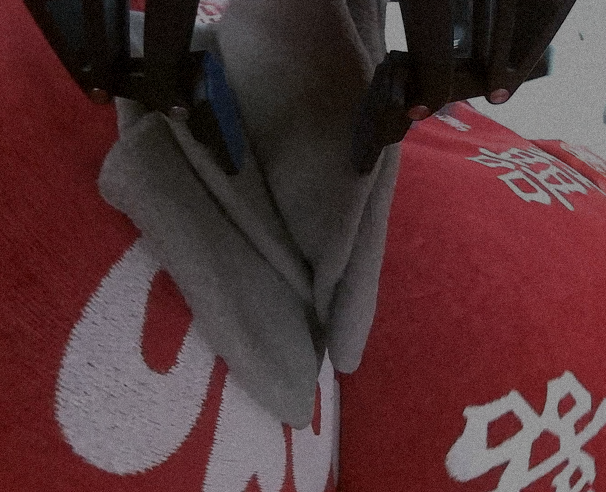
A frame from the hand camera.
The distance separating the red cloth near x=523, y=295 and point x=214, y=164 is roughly 10.2 in.
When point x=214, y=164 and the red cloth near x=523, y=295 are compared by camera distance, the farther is the red cloth near x=523, y=295.
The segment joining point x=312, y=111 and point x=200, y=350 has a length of 4.4 in.
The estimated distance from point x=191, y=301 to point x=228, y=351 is 1.0 in.
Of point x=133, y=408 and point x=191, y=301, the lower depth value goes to point x=133, y=408.
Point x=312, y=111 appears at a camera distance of 4.5 in.
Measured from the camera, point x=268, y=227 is 5.0 in away.
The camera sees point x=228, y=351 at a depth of 4.2 in.
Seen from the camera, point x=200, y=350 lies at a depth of 4.1 in.
